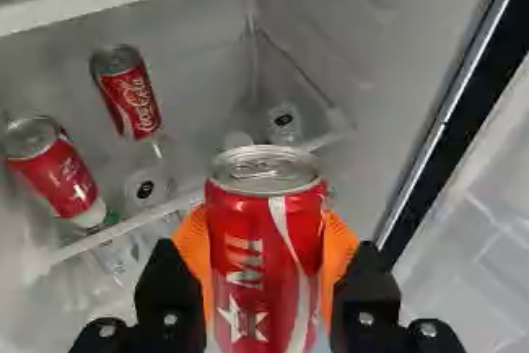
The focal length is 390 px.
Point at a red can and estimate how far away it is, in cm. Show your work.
Location: (116, 67)
Edge pixels: (108, 49), (149, 136)
Size in pixels = sqrt((149 - 108)**2 + (136 - 49)**2) = 96 px
True size ~ 11.0 cm
Depth = focal length * true size / size in pixels = 390 * 11.0 / 96 = 44.7 cm
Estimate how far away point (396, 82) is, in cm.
39.3
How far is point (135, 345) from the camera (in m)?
0.122
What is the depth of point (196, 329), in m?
0.128
